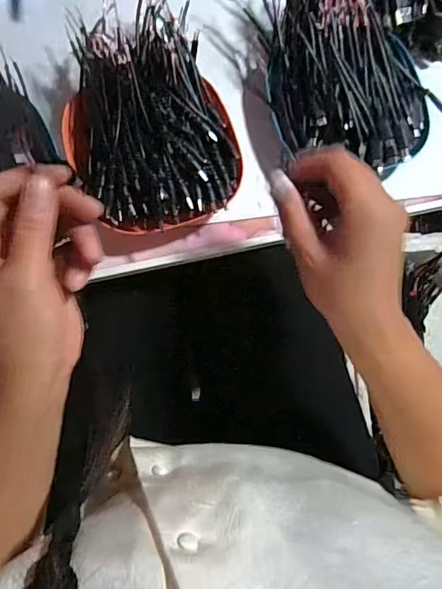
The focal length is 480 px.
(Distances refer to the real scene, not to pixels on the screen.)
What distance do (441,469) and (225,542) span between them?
15.7 cm

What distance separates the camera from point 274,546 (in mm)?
259

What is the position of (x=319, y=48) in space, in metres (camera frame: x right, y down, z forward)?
(0.082, -0.206, 0.408)

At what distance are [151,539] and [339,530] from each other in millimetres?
106

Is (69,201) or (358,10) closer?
(69,201)

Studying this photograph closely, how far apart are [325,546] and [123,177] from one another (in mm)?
277

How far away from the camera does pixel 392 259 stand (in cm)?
30.7

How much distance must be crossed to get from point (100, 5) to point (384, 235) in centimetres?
28.8

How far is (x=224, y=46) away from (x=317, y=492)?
1.282 ft

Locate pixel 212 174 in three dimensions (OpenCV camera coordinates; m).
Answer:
(-0.007, -0.095, 0.381)

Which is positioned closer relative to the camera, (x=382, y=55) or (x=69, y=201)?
(x=69, y=201)

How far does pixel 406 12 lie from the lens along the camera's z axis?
1.430 feet

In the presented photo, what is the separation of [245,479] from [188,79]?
12.26 inches

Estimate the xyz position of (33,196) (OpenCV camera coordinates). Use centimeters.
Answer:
(-10.2, -5.3, 25.6)

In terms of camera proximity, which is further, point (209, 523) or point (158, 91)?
point (158, 91)

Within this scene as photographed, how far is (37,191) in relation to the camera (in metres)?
0.26

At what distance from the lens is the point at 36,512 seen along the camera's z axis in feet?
1.00

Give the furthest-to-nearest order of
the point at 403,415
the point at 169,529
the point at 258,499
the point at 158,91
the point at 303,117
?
1. the point at 303,117
2. the point at 158,91
3. the point at 403,415
4. the point at 258,499
5. the point at 169,529

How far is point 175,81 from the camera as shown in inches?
15.26

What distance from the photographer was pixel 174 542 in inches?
9.98

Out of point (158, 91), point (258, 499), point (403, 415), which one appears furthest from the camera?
point (158, 91)

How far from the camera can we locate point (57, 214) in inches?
10.47

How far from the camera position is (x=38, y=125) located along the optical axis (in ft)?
1.25
